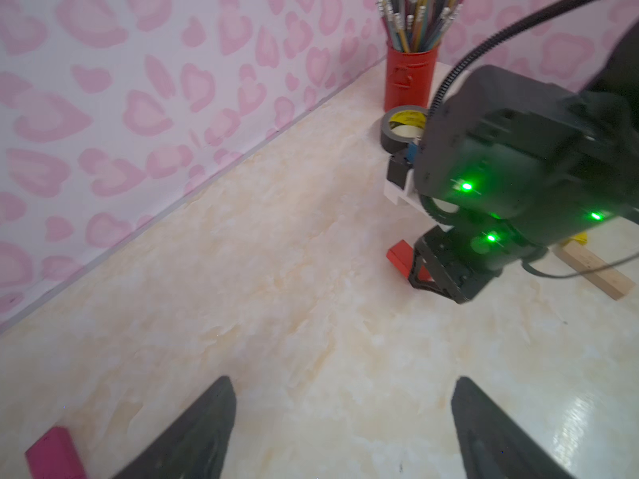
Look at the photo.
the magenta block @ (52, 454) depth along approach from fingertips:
8.5 centimeters.
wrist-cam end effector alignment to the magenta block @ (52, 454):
Left: 29.0 centimeters; down: 21.4 centimeters.
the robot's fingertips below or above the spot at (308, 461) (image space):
Above.
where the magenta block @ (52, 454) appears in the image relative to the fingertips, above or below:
Below.
